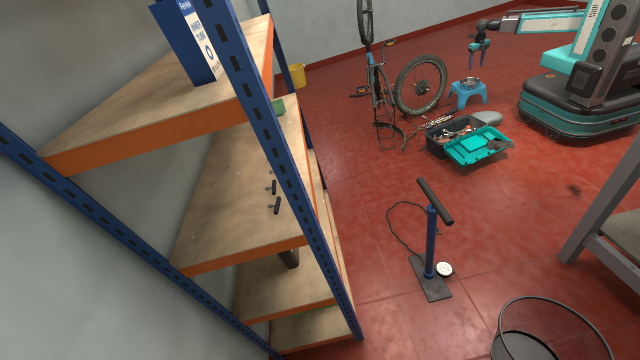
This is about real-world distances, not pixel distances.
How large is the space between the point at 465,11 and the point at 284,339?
4720 mm

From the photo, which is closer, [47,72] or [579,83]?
[47,72]

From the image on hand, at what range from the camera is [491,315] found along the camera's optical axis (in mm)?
1060

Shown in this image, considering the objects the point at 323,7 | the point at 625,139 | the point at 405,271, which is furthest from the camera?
the point at 323,7

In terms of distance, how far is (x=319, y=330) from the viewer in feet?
3.570

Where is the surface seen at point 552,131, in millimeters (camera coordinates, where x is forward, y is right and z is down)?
(1659, 1523, -318)

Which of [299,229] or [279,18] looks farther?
[279,18]

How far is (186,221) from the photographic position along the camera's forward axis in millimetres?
743

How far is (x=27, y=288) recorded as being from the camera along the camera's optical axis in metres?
0.366

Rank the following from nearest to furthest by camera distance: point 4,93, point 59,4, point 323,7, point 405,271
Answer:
1. point 4,93
2. point 59,4
3. point 405,271
4. point 323,7

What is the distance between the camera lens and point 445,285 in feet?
3.866

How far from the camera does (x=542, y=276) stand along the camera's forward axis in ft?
3.669

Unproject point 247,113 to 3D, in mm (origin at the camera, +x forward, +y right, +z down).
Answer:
(391, -112, -103)

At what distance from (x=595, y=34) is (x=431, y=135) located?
3.008ft

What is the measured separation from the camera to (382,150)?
205.1 cm

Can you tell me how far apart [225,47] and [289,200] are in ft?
0.959

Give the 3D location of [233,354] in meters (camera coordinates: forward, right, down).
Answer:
(0.818, -0.280, 0.564)

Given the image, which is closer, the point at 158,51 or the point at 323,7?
the point at 158,51

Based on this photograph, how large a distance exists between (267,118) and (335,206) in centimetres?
137.0

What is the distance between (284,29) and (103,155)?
12.422 ft

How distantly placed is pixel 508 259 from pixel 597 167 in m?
0.861

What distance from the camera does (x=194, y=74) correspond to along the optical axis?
1.498 ft

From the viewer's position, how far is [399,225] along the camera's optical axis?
58.76 inches
